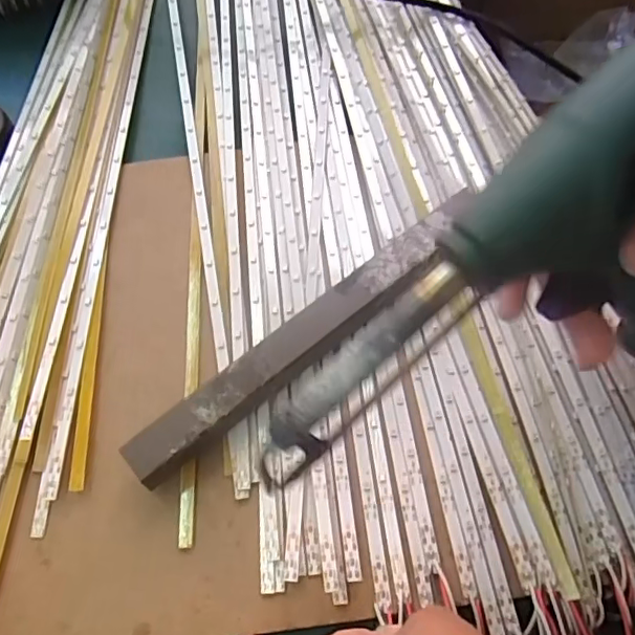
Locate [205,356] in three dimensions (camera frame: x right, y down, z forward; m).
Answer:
(-0.056, 0.020, 0.294)

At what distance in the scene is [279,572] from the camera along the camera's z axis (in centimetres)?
24.4

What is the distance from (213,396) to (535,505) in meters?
0.150

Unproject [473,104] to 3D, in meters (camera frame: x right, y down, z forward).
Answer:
(0.095, -0.130, 0.370)

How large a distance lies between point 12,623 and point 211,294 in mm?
171

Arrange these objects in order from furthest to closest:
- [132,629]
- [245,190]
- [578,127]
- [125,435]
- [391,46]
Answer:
[391,46] → [245,190] → [125,435] → [132,629] → [578,127]

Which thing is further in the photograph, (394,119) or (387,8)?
(387,8)

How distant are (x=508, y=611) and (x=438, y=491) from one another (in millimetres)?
54

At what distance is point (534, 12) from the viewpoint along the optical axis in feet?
3.883

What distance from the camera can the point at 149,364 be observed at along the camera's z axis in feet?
0.955

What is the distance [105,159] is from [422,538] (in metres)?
0.276

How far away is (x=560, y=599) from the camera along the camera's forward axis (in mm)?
243

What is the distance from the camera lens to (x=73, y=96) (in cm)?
38.1

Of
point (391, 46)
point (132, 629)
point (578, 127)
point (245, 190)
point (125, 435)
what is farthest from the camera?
point (391, 46)

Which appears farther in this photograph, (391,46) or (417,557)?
(391,46)

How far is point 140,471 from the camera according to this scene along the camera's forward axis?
0.807 feet

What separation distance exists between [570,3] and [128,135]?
1123mm

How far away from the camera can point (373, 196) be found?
13.37 inches

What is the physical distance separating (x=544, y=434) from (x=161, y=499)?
0.177 meters

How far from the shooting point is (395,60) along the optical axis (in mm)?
391

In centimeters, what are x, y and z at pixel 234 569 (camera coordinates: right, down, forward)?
(-3.6, 10.8, 24.6)

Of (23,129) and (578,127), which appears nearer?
(578,127)

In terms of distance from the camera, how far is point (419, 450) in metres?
0.271
